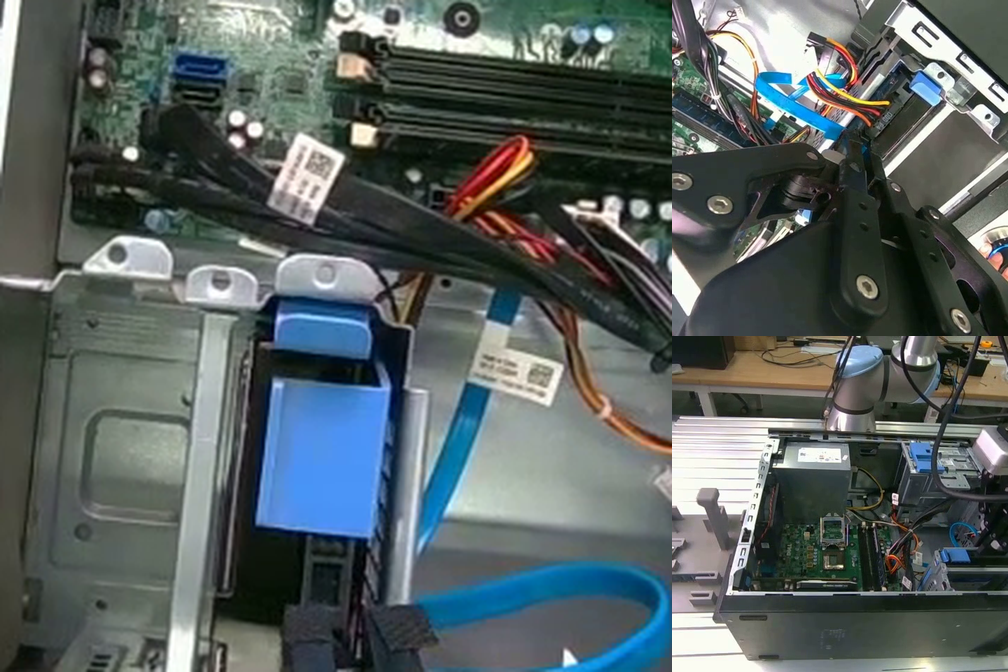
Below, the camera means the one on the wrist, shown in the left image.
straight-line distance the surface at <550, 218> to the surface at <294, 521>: 14 centimeters
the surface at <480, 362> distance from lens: 27 centimeters
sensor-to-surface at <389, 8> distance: 31 centimeters
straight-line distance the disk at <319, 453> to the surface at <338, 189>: 9 centimeters
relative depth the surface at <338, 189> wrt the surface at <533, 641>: -10 centimeters
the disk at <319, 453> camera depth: 17 centimeters
